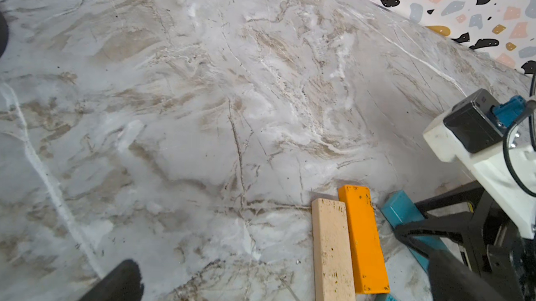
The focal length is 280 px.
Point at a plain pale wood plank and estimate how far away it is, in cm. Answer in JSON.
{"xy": [335, 292], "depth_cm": 21.9}
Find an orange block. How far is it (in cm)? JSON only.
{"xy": [371, 278], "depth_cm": 23.6}
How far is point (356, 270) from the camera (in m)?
0.24
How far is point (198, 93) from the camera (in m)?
0.28
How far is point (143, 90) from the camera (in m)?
0.26
